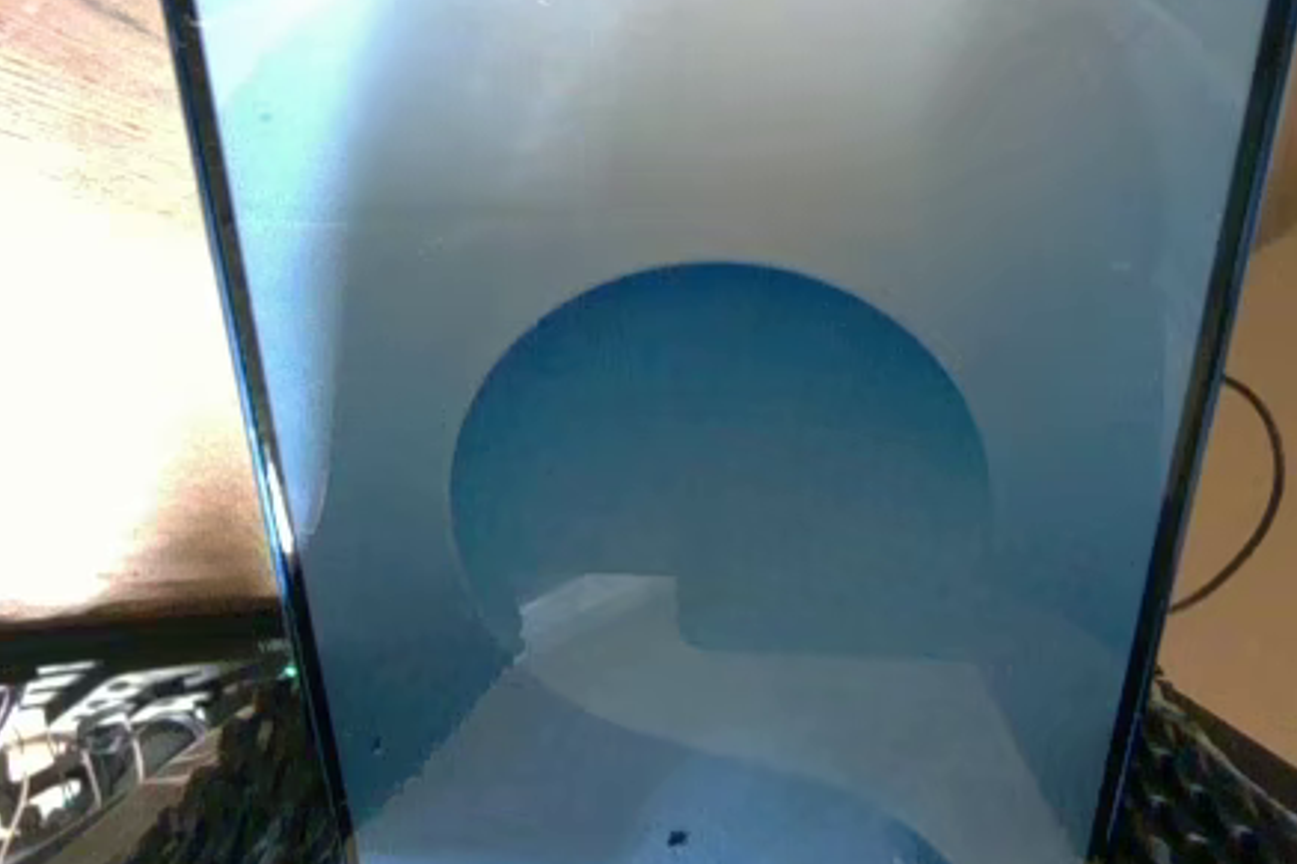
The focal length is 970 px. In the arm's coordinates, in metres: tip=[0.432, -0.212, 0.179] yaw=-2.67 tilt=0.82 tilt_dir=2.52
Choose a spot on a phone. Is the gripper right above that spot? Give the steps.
Phone: at (737, 164)
Where the gripper would land: (719, 734)
Error right in the picture ~ 0.016 m
Error up in the picture ~ 0.045 m
Picture right, in the arm's axes = (cos(yaw), sin(yaw)) = (cos(-2.67), sin(-2.67)) = (-0.891, -0.454)
Picture up, in the arm's axes = (-sin(yaw), cos(yaw)) = (0.454, -0.891)
Move = error right * picture right + error up * picture up = 0.016 * (-0.891, -0.454) + 0.045 * (0.454, -0.891) = (0.006, -0.047) m
New position = tip + move = (0.432, -0.212) + (0.006, -0.047) = (0.438, -0.259) m
Distance to move = sqrt(0.006**2 + (-0.047)**2) = 0.047 m
Lined up (within 0.02 m)? 0.047 >= 0.02, so no
